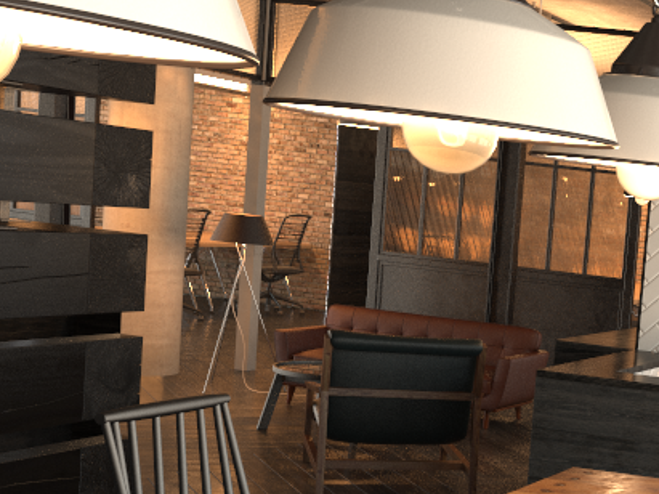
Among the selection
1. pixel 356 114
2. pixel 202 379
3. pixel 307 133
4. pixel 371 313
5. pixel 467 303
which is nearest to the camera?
pixel 356 114

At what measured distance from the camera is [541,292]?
36.2ft

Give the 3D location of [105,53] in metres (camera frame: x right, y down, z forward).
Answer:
(-0.14, -0.14, 1.13)

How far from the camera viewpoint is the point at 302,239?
1577 centimetres

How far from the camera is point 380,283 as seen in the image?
11.7 m

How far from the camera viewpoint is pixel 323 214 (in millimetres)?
16324

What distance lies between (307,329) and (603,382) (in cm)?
459

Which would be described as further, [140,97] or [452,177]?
[452,177]

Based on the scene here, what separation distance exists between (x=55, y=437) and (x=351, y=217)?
36.5ft

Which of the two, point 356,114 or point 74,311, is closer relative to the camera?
point 356,114

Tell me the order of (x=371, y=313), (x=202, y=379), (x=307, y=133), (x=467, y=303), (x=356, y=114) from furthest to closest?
(x=307, y=133)
(x=467, y=303)
(x=202, y=379)
(x=371, y=313)
(x=356, y=114)

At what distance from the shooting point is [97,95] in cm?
555

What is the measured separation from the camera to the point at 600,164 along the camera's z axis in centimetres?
229

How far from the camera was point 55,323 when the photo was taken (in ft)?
18.1

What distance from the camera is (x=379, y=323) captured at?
31.9 ft

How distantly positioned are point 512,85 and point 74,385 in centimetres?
431

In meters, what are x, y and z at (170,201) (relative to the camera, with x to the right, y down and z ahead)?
(-0.98, -0.29, 10.47)

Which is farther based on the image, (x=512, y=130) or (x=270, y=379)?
(x=270, y=379)

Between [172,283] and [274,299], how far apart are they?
5.03m

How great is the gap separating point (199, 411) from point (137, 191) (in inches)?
111

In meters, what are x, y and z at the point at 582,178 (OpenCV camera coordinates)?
(1.84, -0.58, 10.87)

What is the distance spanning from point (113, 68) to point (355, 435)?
213 cm

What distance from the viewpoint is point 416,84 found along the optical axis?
138 centimetres
